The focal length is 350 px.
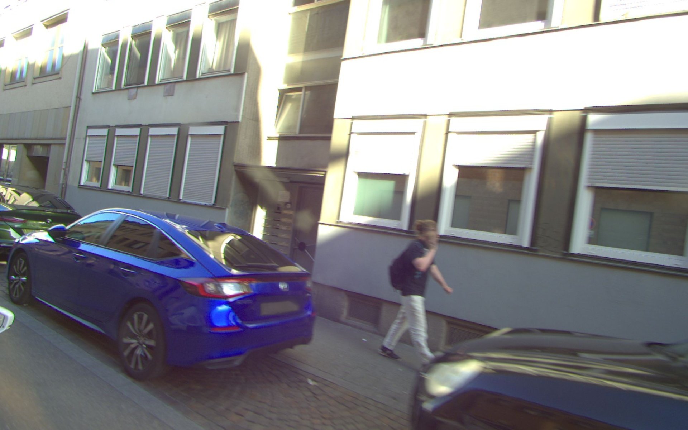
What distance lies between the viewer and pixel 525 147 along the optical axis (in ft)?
14.9

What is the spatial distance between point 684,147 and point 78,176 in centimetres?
1341

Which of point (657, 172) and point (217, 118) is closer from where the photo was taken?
point (657, 172)

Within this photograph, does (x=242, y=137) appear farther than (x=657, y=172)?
Yes

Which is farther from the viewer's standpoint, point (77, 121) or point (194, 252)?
point (77, 121)

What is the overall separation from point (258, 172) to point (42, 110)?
10.5 m

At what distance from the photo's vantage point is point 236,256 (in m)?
3.51

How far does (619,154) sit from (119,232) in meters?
5.58

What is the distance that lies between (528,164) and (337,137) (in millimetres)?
2944

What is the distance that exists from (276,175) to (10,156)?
1367 centimetres

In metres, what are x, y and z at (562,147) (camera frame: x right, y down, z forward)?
(2.63, -0.91, 4.30)

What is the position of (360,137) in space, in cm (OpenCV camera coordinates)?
(24, -136, 575)

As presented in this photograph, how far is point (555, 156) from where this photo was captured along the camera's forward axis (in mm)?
4310

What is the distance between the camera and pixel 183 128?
8.10 m

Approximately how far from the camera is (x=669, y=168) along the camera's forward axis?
3771mm

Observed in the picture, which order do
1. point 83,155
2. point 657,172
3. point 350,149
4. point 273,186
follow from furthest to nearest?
point 83,155, point 273,186, point 350,149, point 657,172

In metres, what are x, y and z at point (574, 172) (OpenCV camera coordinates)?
(2.72, -0.60, 4.21)

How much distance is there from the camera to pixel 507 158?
15.1 ft

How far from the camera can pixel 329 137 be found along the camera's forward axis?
275 inches

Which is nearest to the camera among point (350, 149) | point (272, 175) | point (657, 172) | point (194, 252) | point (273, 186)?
point (194, 252)

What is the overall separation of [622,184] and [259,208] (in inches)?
246

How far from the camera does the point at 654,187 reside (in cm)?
387

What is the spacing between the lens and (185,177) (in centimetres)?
800
